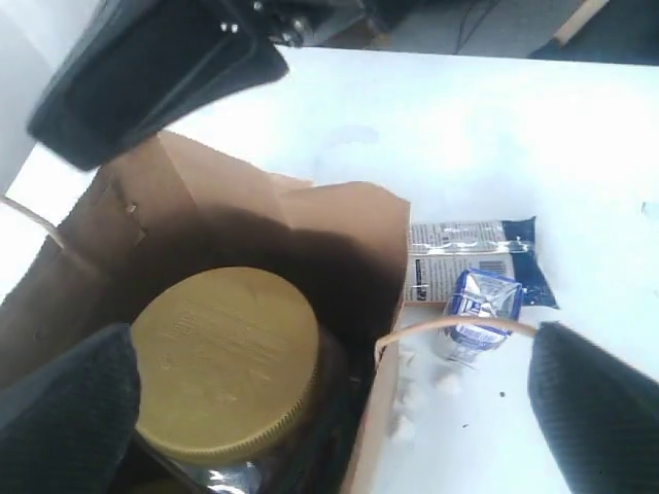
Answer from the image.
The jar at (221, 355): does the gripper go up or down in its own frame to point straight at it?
Go down.
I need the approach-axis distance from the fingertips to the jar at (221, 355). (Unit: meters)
Roughly 0.090 meters.
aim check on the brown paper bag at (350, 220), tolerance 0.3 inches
nope
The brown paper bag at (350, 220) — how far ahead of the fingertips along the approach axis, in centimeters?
Still 13.9 centimeters.
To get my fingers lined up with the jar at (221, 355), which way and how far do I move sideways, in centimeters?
Just about 4.8 centimeters left.
